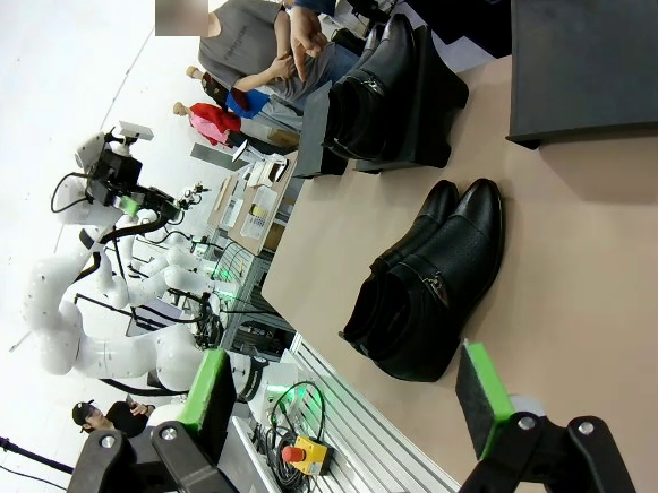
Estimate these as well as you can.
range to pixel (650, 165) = 12.2 in
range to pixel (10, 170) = 108.7 in
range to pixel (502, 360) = 16.1 in
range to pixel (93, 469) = 3.1 in
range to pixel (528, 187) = 18.1 in
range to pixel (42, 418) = 96.4 in
